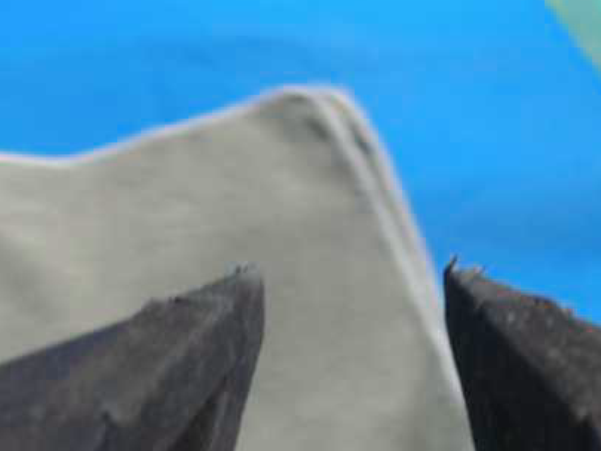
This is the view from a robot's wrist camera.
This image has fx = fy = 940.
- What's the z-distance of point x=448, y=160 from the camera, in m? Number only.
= 0.466
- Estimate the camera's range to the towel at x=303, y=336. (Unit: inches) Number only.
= 15.9
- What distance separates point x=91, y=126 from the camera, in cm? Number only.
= 49.1
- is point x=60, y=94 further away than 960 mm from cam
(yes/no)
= no
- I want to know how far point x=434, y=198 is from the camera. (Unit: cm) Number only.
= 45.1
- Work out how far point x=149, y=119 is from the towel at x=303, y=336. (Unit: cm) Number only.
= 15.7
